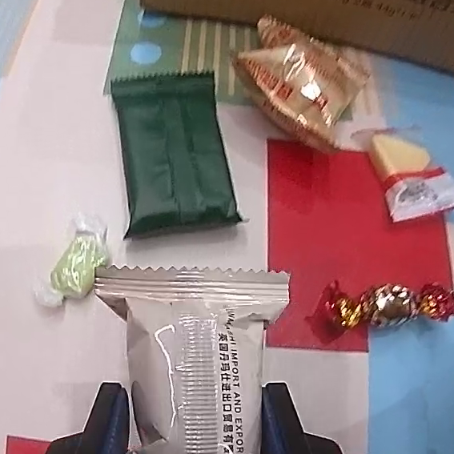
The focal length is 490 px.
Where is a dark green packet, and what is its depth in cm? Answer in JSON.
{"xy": [168, 131], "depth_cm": 22.6}
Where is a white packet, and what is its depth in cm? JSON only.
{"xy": [195, 327], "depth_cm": 11.2}
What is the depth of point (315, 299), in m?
0.214
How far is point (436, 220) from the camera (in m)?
0.232
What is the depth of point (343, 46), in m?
0.267
